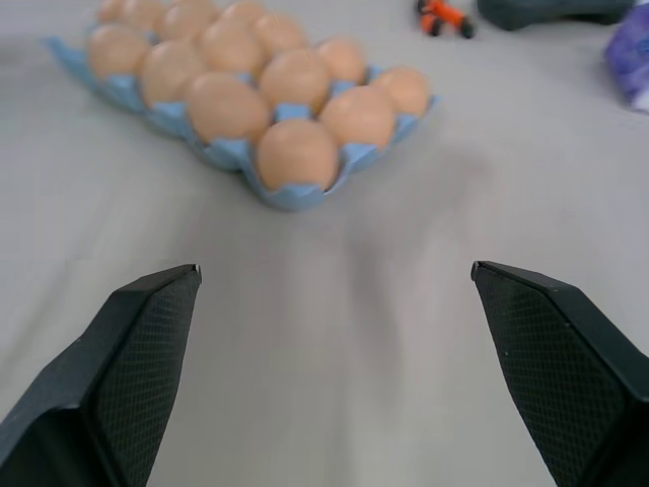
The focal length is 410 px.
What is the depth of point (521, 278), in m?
0.084
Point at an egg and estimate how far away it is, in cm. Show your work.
Pixel: (296, 151)
Edge pixels: (255, 155), (336, 154)
Size in the image = sqrt((336 - 255)^2 + (155 - 154)^2) = 81 px
True size ≈ 4.1 cm
Distance from the camera = focal length * true size / size in the image = 410 * 4.1 / 81 = 20.8 cm
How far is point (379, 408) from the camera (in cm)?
14.7
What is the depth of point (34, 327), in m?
0.163
